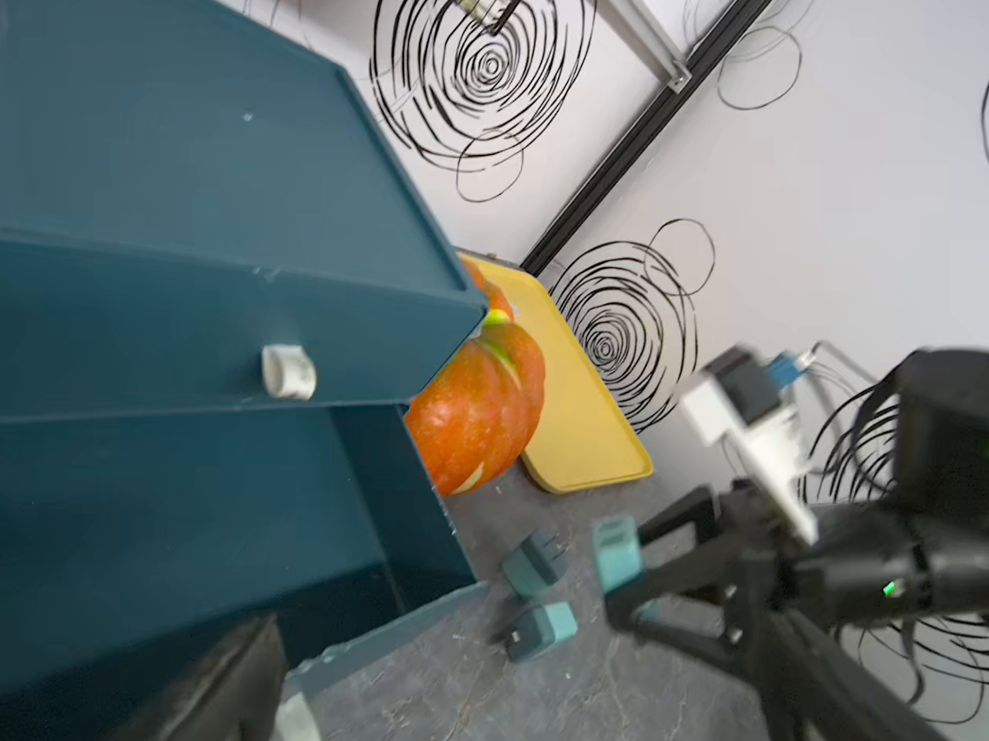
L/R offset from the jaws to the drawer at (105,537) (centimetres) ... 17.5 to the left
forward TCP travel left to the drawer at (105,537) (centimetres) ... 10.2
